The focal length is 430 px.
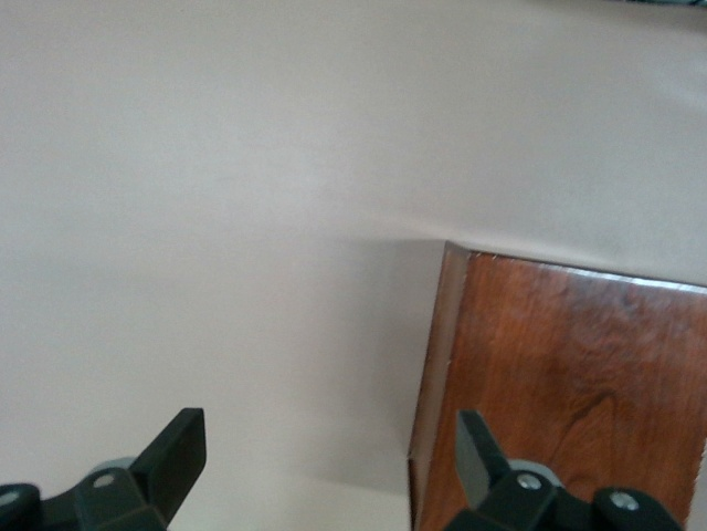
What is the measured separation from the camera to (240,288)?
0.661 meters

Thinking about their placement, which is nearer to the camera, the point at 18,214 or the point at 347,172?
the point at 347,172

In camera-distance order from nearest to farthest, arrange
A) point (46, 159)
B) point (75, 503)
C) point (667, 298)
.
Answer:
point (75, 503) → point (667, 298) → point (46, 159)

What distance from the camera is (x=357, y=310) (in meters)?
0.647

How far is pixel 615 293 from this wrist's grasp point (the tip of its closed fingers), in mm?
352

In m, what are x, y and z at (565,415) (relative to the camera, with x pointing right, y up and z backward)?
(0.206, -0.143, -0.420)

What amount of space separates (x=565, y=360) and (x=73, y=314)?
0.722m

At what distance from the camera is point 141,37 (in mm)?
632

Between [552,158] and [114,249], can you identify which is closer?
[552,158]

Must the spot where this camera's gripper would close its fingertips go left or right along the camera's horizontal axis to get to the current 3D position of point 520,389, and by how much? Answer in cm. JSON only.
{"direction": "right", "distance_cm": 17.2}

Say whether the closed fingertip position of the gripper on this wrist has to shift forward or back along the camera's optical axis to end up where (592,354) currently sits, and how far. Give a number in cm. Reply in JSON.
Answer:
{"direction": "forward", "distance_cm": 24.7}

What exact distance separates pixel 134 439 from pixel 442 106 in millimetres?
719

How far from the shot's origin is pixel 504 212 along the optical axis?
24.05 inches

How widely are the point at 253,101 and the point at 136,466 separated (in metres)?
0.600

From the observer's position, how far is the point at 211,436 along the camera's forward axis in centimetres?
69.4

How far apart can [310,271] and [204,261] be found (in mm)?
167

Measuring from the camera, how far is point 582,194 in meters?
0.598

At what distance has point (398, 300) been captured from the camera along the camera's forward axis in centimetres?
63.9

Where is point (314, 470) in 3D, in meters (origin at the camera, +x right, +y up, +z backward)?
(-0.068, -0.321, -0.683)

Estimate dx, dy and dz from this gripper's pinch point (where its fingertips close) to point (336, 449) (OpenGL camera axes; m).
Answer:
(-0.022, -0.221, -0.511)

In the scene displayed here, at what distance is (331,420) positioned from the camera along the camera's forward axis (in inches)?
26.40

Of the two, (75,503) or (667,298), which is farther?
(667,298)

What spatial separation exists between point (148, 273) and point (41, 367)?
25.6 centimetres

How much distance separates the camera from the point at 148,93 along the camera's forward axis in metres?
0.641

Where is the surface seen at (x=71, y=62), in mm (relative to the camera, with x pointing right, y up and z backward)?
(-435, 316, -646)

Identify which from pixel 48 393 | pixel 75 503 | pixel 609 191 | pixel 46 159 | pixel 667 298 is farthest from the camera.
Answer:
pixel 48 393

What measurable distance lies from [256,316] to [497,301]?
0.386 meters
